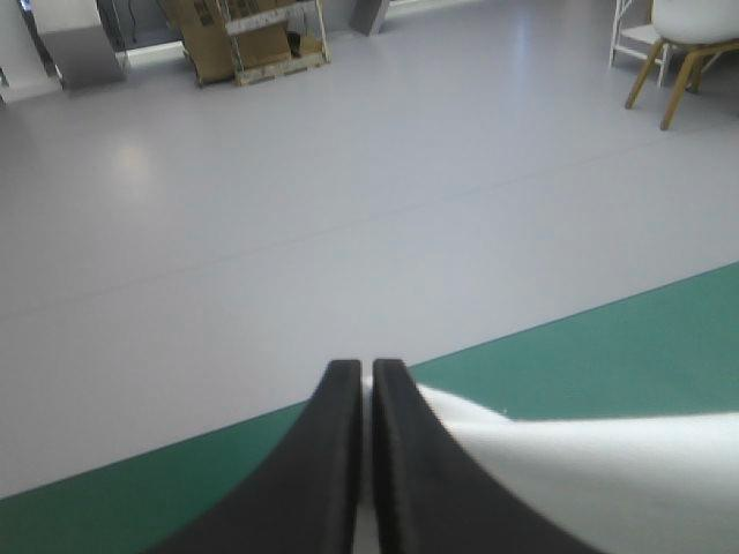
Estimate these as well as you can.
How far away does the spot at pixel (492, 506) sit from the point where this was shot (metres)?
0.07 metres
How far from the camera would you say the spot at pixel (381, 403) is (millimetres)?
97 millimetres
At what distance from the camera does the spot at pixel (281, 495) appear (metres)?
0.07 metres
